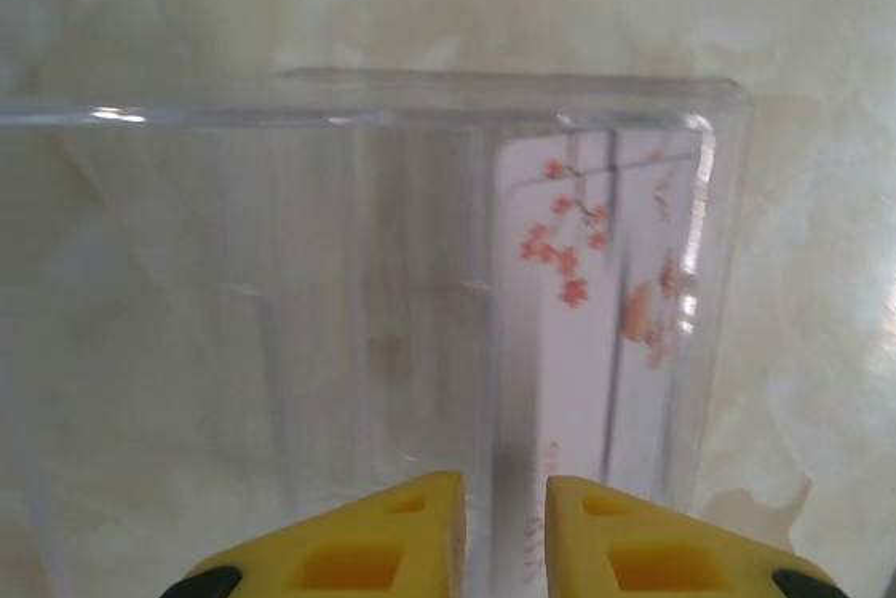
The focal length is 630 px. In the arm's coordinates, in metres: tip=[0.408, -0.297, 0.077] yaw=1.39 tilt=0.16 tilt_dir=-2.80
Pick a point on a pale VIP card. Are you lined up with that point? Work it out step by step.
Pale VIP card: at (594, 207)
Spot straight below the gripper: (512, 456)
Error right in the image ≈ 0.013 m
Error up in the image ≈ 0.041 m
Image right, in the arm's axes = (cos(yaw), sin(yaw)) = (cos(1.39), sin(1.39)) = (0.180, 0.984)
Image up, in the arm's axes = (-sin(yaw), cos(yaw)) = (-0.984, 0.180)
Move = error right * image right + error up * image up = 0.013 * (0.180, 0.984) + 0.041 * (-0.984, 0.180) = (-0.038, 0.020) m
Goal = tip + move = (0.408, -0.297) + (-0.038, 0.020) = (0.370, -0.277) m
Length of the move = sqrt((-0.038)^2 + 0.020^2) = 0.043 m
Lined up (within 0.02 m)? 0.043 >= 0.02, so no
